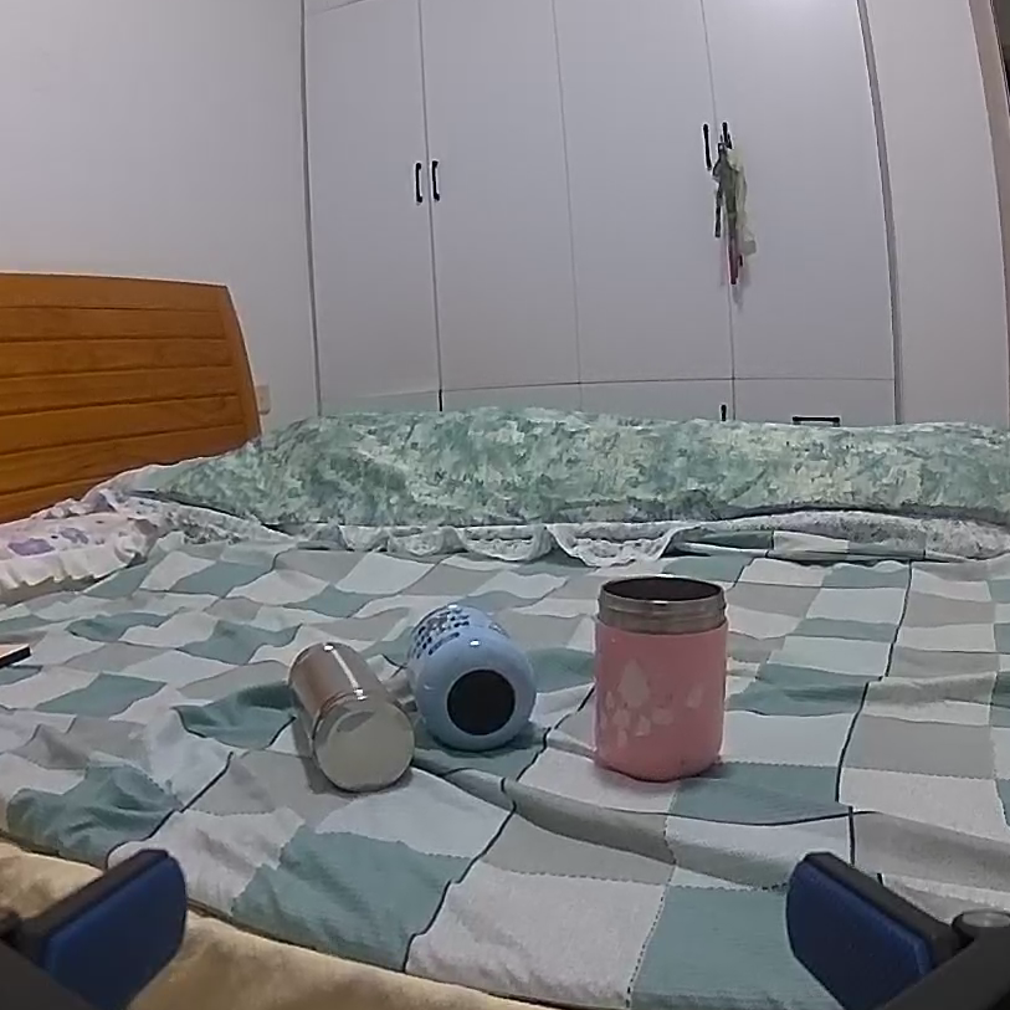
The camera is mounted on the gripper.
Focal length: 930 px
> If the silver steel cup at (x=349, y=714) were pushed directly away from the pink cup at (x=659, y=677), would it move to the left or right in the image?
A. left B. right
A. left
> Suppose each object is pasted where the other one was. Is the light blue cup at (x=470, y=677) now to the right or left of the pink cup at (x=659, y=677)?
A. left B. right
B. right
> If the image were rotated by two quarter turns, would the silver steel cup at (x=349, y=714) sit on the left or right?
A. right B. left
A. right
